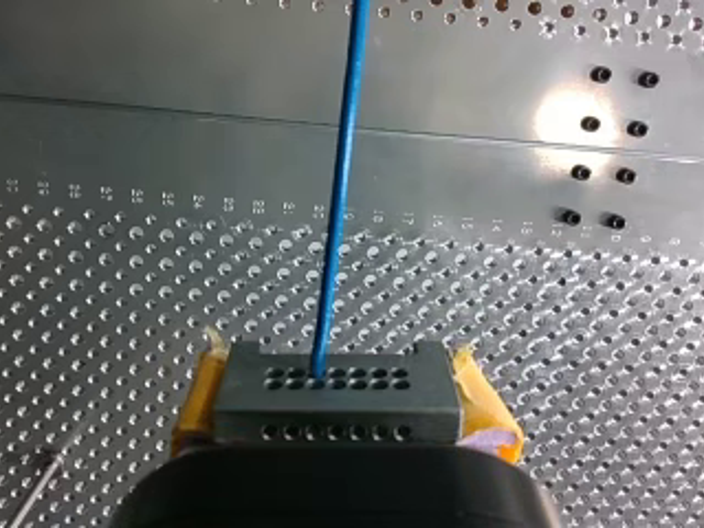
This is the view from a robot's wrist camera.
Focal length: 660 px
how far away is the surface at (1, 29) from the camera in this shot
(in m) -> 0.399
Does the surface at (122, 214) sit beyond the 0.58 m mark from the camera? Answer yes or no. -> No
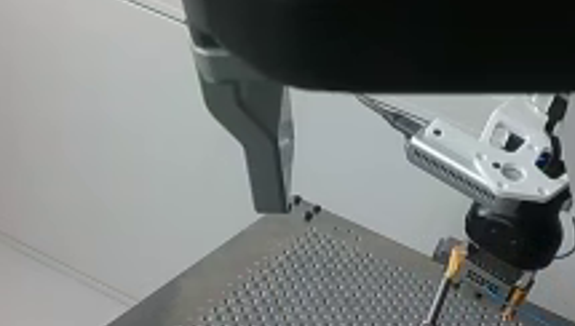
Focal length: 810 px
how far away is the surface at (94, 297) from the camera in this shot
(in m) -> 1.910
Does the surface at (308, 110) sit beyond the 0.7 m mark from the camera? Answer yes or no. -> Yes
